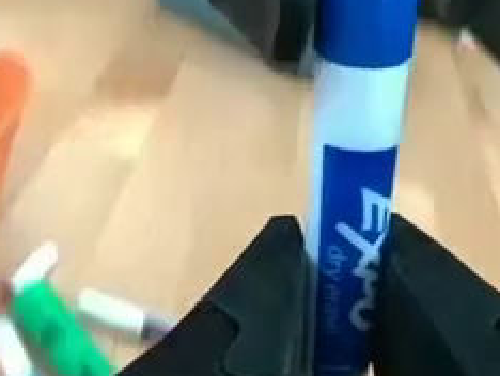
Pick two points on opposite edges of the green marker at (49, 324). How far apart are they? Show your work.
Real span ≈ 2.1 cm
Endpoints: (24, 337), (72, 314)
Apparent span = √((72 − 24)² + (337 − 314)²) = 53 px
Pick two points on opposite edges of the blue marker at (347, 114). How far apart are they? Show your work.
Real span ≈ 1.0 cm
Endpoints: (316, 112), (401, 120)
Apparent span = √((401 − 316)² + (120 − 112)²) = 85 px
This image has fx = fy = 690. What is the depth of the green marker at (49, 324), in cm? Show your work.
Distance from the camera = focal length × real span ÷ apparent span = 690 × 2.1 ÷ 53 = 27.3 cm
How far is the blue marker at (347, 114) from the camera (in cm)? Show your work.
Distance from the camera = focal length × real span ÷ apparent span = 690 × 1.0 ÷ 85 = 8.1 cm
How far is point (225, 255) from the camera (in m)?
0.360
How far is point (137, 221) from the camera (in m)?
0.364
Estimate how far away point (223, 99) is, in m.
0.497
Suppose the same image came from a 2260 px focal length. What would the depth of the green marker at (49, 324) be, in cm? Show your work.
Distance from the camera = focal length × real span ÷ apparent span = 2260 × 2.1 ÷ 53 = 89.5 cm
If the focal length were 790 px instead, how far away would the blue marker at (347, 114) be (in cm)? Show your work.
Distance from the camera = focal length × real span ÷ apparent span = 790 × 1.0 ÷ 85 = 9.3 cm
